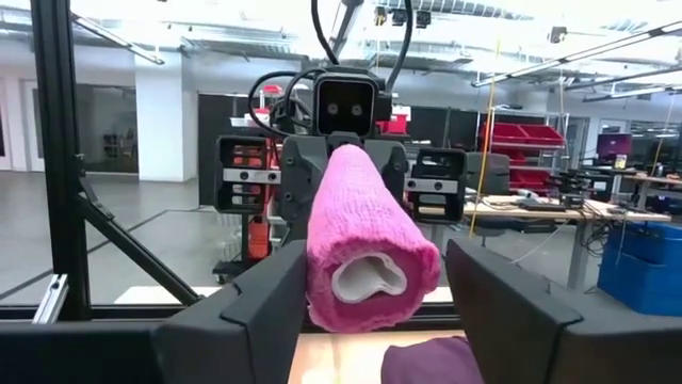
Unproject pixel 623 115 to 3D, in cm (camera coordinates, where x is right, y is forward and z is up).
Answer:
(396.9, 481.3, 111.0)

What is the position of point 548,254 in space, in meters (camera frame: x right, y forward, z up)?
(2.072, 3.449, -0.603)

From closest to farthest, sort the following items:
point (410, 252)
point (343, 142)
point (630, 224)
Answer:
point (410, 252) < point (343, 142) < point (630, 224)

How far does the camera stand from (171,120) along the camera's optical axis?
5064mm

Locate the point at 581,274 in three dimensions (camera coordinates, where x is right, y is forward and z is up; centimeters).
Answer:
(185.0, 264.8, -62.1)

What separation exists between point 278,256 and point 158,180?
231.76 inches

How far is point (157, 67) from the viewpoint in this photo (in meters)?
4.949

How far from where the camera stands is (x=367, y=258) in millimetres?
101

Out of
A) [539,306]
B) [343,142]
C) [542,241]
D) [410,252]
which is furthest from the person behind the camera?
[542,241]

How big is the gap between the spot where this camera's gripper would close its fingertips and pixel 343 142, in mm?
159

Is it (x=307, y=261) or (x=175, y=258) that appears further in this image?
(x=175, y=258)

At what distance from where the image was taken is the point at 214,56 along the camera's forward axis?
5012mm

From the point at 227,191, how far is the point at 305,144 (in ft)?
0.246

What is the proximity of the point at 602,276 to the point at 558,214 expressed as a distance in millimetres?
1012

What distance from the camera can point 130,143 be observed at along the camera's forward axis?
5107 mm

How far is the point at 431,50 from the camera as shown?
14.934ft

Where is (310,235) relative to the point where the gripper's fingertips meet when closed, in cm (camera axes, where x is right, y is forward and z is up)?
(-2.1, 0.2, 0.5)

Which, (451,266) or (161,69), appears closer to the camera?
(451,266)

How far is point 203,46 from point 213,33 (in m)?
0.356

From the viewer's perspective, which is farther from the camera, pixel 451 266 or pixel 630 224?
pixel 630 224

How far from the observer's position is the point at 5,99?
4.385 meters

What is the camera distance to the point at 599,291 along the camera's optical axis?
107.04 inches

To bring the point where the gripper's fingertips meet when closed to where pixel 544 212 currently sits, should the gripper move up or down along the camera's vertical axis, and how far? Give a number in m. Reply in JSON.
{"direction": "down", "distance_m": 0.098}

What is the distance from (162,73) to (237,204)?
221.81 inches

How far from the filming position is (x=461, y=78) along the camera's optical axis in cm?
499.7

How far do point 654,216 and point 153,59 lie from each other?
5809 mm

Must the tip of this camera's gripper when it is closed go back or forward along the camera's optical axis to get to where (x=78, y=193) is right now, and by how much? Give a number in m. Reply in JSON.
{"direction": "forward", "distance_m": 0.412}
